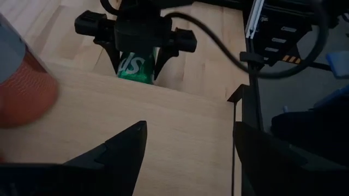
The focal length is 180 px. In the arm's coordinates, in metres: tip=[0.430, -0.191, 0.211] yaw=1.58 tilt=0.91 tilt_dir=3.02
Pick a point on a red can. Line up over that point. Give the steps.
Red can: at (22, 81)
Going straight down, the gripper lands at: (176, 154)
Offset right in the picture ~ -0.119 m
Offset up in the picture ~ 0.035 m
Picture right, in the arm's axes = (cos(yaw), sin(yaw)) = (cos(1.58), sin(1.58)) = (-0.009, 1.000)
Picture up, in the arm's axes = (-sin(yaw), cos(yaw)) = (-1.000, -0.009)
Move = offset right * picture right + offset up * picture up = -0.119 * (-0.009, 1.000) + 0.035 * (-1.000, -0.009) = (-0.034, -0.119) m
Goal = tip + move = (0.430, -0.191) + (-0.034, -0.119) = (0.396, -0.310) m
Length of the move = sqrt((-0.034)**2 + (-0.119)**2) = 0.124 m
Lined up before moving (within 0.02 m)? 0.124 >= 0.02, so no
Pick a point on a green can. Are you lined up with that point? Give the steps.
Green can: at (133, 65)
Going straight down, the gripper lands at: (176, 154)
Offset right in the picture ~ -0.059 m
Offset up in the picture ~ 0.154 m
Picture right, in the arm's axes = (cos(yaw), sin(yaw)) = (cos(1.58), sin(1.58)) = (-0.009, 1.000)
Picture up, in the arm's axes = (-sin(yaw), cos(yaw)) = (-1.000, -0.009)
Move = offset right * picture right + offset up * picture up = -0.059 * (-0.009, 1.000) + 0.154 * (-1.000, -0.009) = (-0.153, -0.060) m
Goal = tip + move = (0.430, -0.191) + (-0.153, -0.060) = (0.277, -0.251) m
Length of the move = sqrt((-0.153)**2 + (-0.060)**2) = 0.164 m
Lined up (within 0.02 m)? 0.164 >= 0.02, so no
